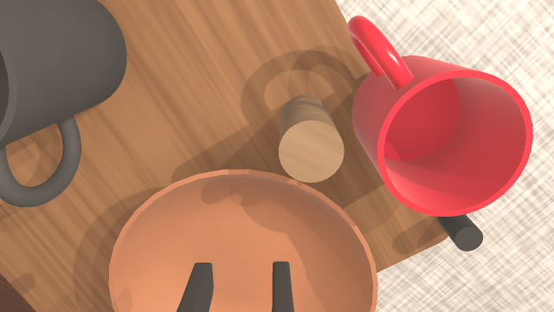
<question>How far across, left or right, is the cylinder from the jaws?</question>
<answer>right by 25 millimetres</answer>
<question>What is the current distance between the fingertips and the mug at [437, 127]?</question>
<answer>about 187 millimetres</answer>
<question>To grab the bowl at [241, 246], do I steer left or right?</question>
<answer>left</answer>
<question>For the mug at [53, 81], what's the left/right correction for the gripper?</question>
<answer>left by 85 millimetres</answer>
